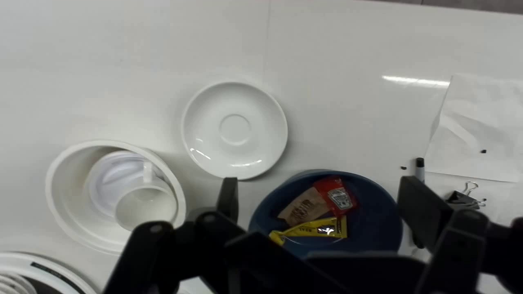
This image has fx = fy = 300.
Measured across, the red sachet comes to three centimetres.
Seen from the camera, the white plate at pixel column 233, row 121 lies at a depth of thirty-five centimetres.
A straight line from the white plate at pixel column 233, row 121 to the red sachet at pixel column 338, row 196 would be sixteen centimetres long.
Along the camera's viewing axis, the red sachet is thirty-seven centimetres out.
